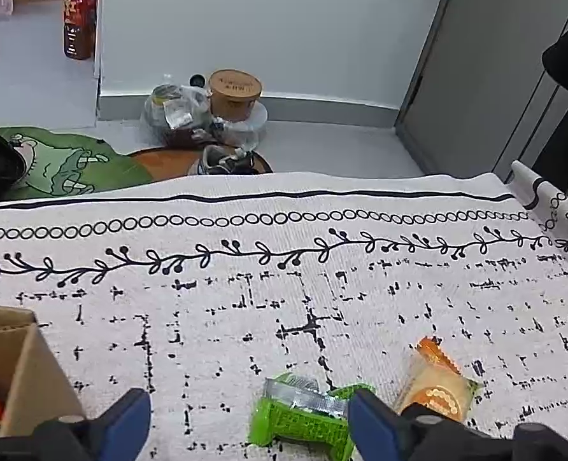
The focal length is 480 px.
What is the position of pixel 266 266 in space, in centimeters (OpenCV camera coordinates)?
(-1.1, 2.3, 30.7)

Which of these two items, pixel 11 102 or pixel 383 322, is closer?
pixel 383 322

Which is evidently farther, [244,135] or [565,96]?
[244,135]

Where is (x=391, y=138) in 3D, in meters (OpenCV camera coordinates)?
(0.342, -0.294, 1.459)

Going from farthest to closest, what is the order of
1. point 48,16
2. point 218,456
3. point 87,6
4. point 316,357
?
point 48,16 → point 87,6 → point 316,357 → point 218,456

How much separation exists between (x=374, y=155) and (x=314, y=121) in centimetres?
20.6

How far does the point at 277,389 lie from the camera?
227 mm

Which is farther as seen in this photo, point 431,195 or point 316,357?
point 431,195

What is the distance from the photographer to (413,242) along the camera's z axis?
35.2 centimetres

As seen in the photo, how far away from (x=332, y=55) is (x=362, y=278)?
3.667 ft

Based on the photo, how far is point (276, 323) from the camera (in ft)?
0.912

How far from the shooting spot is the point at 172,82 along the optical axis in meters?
1.234

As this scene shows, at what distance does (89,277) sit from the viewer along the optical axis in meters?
0.281

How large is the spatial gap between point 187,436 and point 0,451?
158 mm

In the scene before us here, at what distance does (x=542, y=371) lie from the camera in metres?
0.282

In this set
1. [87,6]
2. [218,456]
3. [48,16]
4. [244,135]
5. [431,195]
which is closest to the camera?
[218,456]

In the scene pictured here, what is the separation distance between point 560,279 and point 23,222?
421mm

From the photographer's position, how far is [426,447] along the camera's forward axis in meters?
0.084

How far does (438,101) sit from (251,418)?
1253mm

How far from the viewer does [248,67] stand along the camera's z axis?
4.132ft

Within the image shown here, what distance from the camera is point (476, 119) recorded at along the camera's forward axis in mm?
1149

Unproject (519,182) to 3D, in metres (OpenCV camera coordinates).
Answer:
(0.242, -0.055, 0.444)

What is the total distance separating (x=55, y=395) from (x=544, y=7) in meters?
1.151
